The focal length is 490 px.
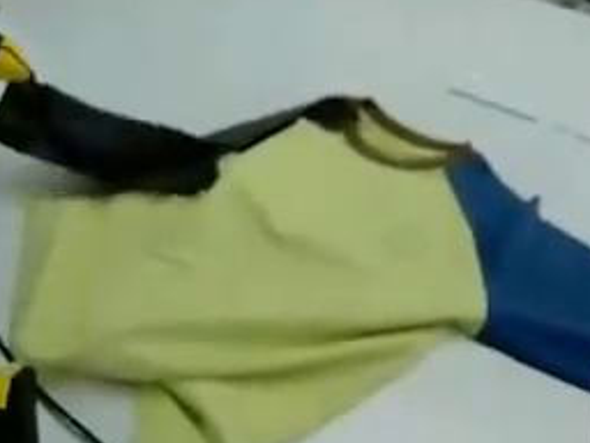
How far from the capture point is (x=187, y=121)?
1.771 ft

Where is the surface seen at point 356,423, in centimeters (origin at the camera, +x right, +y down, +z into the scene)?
(3.3, 11.6, 26.1)

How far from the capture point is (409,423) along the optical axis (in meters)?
0.259

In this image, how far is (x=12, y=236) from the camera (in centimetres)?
39.0

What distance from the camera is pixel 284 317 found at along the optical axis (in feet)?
0.974

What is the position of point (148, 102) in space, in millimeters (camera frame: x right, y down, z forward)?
(-186, -146, 583)

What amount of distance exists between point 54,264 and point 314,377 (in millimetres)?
216

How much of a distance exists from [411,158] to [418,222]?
0.311ft

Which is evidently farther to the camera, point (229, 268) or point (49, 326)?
point (229, 268)

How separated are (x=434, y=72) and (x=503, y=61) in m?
0.130

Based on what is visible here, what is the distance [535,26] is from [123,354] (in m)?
0.890

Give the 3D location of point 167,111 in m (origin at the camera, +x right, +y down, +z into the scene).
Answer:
(-0.154, -0.128, 0.561)

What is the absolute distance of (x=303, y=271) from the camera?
0.349 m

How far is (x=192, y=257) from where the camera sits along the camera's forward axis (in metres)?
0.357

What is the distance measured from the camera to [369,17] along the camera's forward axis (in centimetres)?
83.0

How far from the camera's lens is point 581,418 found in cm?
24.2

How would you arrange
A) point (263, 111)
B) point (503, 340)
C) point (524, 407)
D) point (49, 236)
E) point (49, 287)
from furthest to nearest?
point (263, 111)
point (49, 236)
point (49, 287)
point (503, 340)
point (524, 407)

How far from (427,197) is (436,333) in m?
0.147

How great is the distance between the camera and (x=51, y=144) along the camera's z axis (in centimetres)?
41.6

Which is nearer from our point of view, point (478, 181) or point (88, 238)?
point (88, 238)

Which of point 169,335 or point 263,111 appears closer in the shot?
point 169,335

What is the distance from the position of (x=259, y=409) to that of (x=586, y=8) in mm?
3480

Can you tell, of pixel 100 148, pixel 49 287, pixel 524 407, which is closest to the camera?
pixel 524 407
